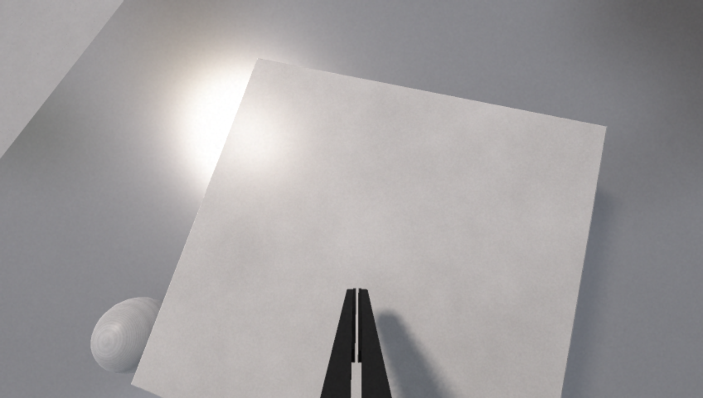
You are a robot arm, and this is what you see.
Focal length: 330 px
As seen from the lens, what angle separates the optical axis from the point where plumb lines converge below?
15°.
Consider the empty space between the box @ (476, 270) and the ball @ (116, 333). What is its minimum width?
1 cm.
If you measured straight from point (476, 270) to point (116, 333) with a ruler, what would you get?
19 cm.
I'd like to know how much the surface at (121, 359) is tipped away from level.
36°.
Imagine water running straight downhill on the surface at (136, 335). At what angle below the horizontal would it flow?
39°.
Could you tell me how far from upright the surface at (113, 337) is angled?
79°.
